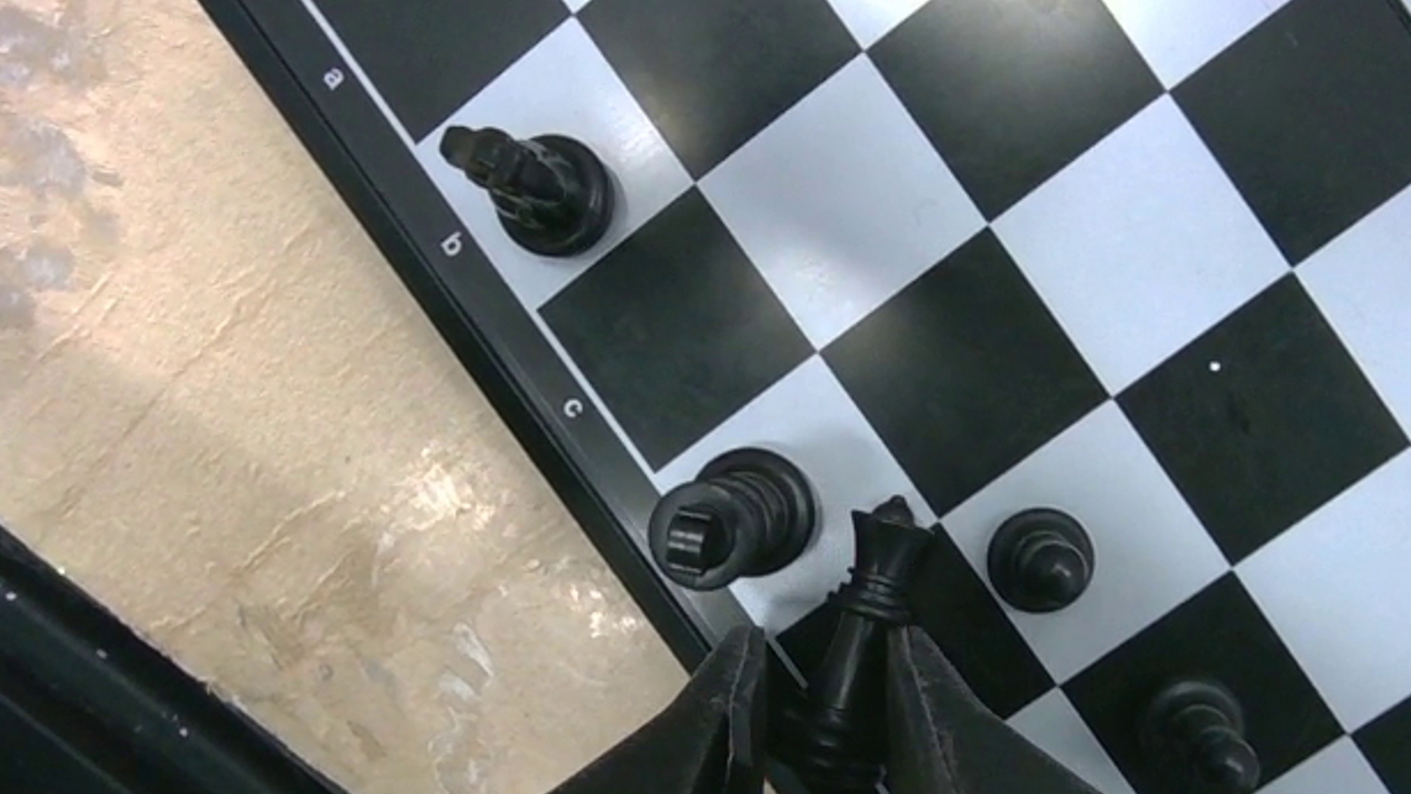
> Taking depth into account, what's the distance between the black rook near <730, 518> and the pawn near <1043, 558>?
around 4.5 centimeters
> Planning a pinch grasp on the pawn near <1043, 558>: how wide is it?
around 1.5 centimeters
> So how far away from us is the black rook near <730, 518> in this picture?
around 13.6 centimeters
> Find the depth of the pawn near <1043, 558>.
around 14.4 centimeters
